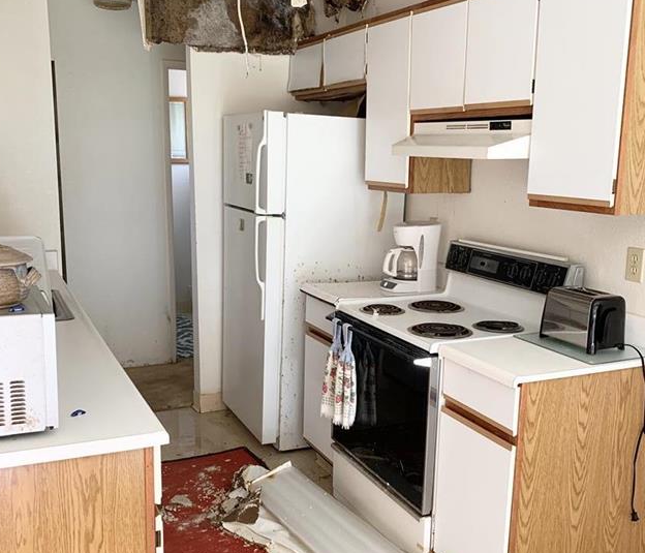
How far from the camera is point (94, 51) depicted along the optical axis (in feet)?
14.2

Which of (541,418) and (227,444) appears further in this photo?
(227,444)

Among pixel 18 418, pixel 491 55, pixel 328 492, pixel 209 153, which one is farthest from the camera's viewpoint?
pixel 209 153

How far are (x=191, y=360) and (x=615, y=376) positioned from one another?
11.5ft

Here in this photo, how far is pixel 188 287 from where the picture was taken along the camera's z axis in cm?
647

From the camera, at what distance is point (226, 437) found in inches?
145

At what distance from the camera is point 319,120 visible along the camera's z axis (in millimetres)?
3301

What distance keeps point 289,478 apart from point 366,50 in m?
2.00

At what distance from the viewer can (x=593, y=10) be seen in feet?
6.44

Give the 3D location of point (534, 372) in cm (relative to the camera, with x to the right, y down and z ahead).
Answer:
(64, 29, 200)

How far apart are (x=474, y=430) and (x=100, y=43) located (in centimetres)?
353

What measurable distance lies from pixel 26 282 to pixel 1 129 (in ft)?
5.98

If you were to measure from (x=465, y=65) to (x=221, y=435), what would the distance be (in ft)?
7.67

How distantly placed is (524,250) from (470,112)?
0.61m

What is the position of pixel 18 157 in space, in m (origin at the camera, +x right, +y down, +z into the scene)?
(-1.37, -0.54, 3.01)

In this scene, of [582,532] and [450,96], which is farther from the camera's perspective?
[450,96]

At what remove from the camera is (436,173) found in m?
2.99

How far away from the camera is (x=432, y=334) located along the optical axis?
2.43 metres

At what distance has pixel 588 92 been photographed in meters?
2.01

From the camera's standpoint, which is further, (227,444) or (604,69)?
(227,444)

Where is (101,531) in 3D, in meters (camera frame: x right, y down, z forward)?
(-0.49, 0.57, 1.51)

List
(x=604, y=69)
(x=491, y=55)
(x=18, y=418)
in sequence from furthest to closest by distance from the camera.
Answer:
(x=491, y=55) → (x=604, y=69) → (x=18, y=418)

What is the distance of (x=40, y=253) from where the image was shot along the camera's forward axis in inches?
100
